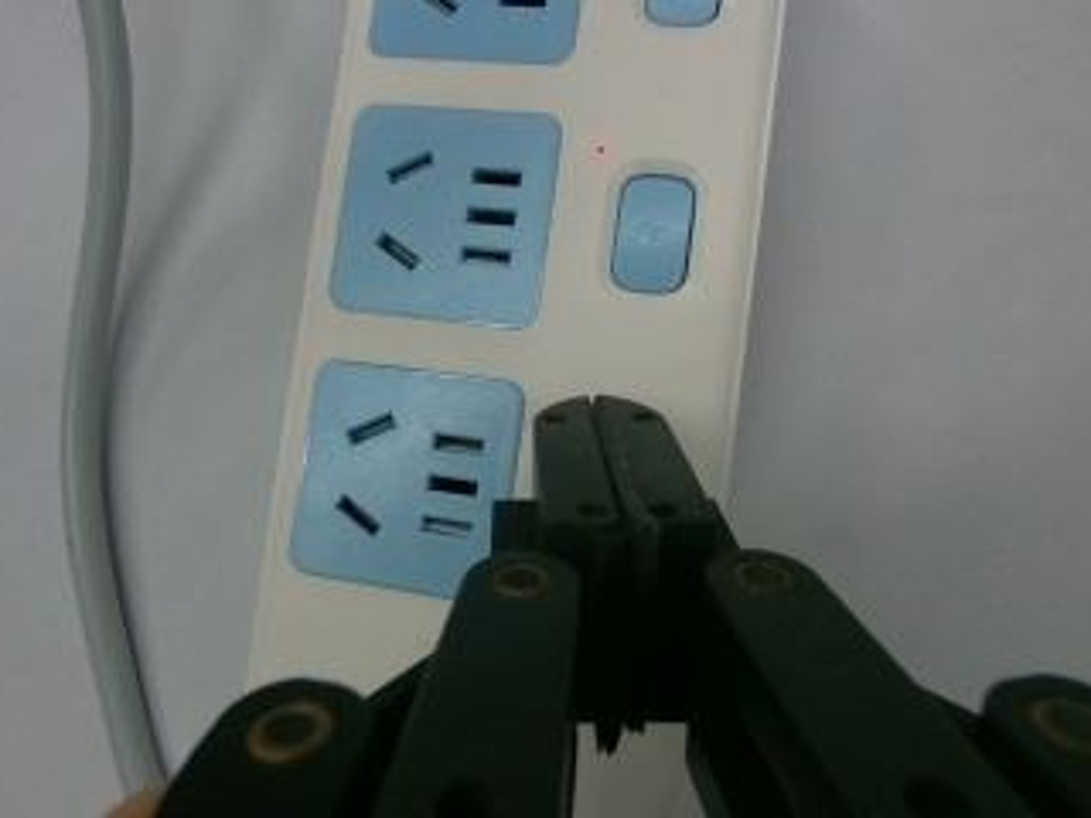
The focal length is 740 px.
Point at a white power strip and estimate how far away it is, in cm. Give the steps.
Pixel: (461, 332)
Endpoints: (305, 315), (738, 370)
Size in the image = sqrt((738 - 305)^2 + (370 - 315)^2) = 436 px
Real size ≈ 6.9 cm
Depth = focal length * real size / size in the image = 740 * 6.9 / 436 = 11.7 cm
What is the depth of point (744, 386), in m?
0.137
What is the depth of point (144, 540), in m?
0.153
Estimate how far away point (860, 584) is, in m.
0.131
